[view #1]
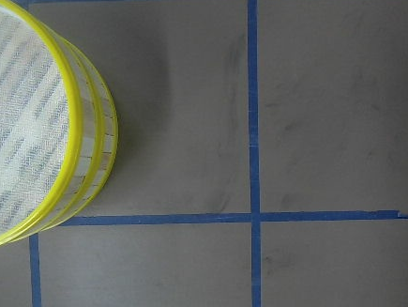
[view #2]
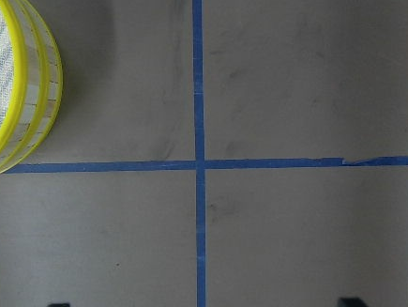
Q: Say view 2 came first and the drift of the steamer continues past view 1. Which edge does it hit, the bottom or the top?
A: the bottom
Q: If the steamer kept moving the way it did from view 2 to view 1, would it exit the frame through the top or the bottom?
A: the bottom
